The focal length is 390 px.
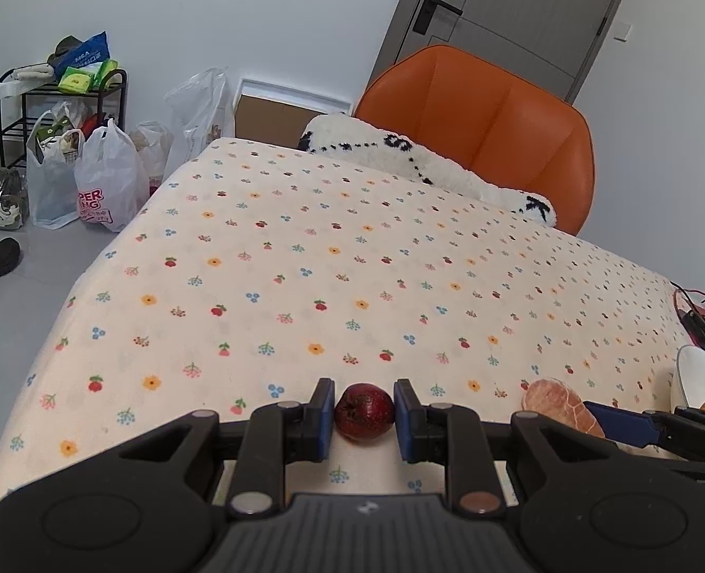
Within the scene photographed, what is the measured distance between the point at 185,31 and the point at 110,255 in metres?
1.505

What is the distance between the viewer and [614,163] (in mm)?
1183

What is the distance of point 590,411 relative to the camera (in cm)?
17.9

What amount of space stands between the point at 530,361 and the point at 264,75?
1.514m

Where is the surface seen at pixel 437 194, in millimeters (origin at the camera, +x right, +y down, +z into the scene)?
(88, -97, 394)

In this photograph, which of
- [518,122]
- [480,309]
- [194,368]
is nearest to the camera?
[194,368]

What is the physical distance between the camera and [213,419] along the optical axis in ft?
0.310

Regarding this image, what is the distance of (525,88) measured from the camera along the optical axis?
67.1cm

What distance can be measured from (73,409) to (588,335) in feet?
1.152

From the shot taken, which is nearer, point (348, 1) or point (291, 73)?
point (348, 1)

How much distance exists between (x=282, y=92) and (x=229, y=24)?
0.369 metres

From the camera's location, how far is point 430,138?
2.358 ft

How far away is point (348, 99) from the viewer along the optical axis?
1.461m

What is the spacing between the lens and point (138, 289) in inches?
7.13

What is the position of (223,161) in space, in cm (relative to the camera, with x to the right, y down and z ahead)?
(-11.2, -10.7, 31.1)

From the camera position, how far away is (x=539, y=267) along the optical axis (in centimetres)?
34.5

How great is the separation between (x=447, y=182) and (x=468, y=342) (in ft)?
1.565

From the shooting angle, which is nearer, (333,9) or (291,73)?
(333,9)

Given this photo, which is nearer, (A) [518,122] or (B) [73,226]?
(A) [518,122]

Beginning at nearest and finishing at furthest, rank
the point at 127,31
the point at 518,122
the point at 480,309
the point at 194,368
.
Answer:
the point at 194,368
the point at 480,309
the point at 518,122
the point at 127,31

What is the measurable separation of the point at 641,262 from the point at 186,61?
72.17 inches

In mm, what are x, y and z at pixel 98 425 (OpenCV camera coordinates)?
(-101, 54, 123)

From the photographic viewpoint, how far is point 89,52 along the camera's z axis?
3.566ft
